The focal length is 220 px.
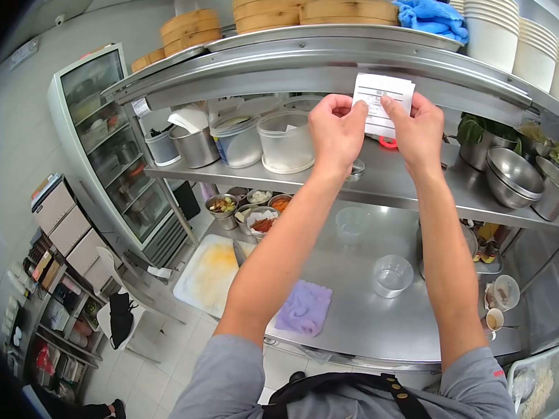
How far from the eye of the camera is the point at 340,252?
0.91m

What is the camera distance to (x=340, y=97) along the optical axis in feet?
0.87

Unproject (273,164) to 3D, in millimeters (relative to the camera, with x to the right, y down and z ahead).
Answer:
(-14, -101, 489)

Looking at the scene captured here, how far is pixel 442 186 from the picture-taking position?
21.5cm

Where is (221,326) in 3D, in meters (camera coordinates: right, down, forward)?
(-0.083, 0.158, 0.264)

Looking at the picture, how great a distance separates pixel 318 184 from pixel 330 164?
0.088 feet

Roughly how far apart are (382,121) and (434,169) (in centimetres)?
9.7

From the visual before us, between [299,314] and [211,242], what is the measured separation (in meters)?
0.50

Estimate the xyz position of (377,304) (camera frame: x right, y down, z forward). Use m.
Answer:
(0.360, 0.364, 0.724)

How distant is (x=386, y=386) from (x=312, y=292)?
49.8 centimetres

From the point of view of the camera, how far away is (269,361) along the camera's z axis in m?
1.25

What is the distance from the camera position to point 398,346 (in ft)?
1.81

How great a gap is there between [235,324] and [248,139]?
16.07 inches

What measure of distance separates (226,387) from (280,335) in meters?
0.52

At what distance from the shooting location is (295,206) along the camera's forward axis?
0.861 ft

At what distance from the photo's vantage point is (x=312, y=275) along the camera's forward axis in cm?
89.3

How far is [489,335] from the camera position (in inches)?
14.91

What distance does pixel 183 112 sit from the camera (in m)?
0.46
